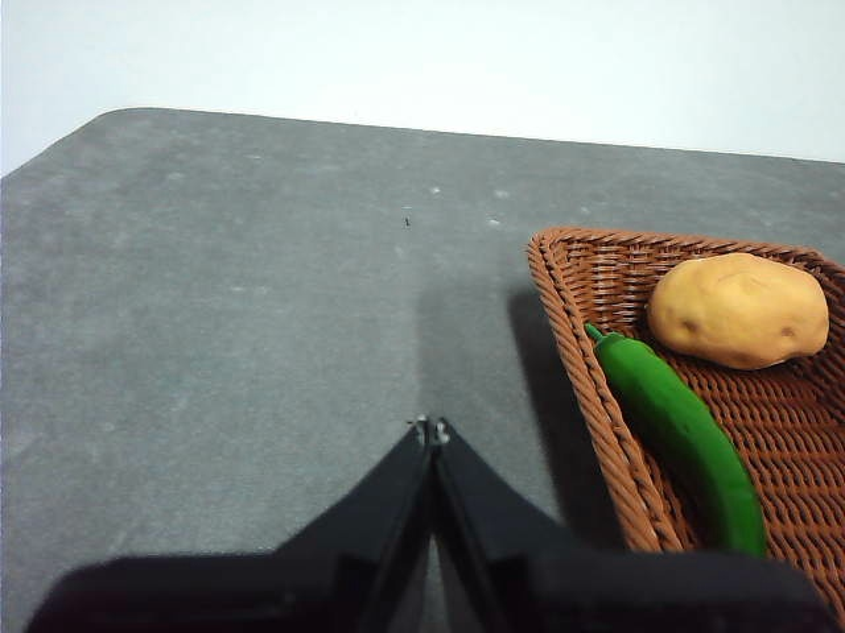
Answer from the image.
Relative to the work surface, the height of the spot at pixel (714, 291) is 0.06 metres.
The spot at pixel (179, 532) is 0.00 metres above the work surface.
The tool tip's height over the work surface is 0.11 metres.
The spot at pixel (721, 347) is 0.03 metres above the work surface.
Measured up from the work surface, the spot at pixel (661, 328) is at 0.03 metres.
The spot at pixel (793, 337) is 0.04 metres above the work surface.
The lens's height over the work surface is 0.21 metres.
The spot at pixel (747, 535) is 0.03 metres above the work surface.
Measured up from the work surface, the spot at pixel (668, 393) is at 0.04 metres.
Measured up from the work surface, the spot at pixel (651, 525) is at 0.06 metres.
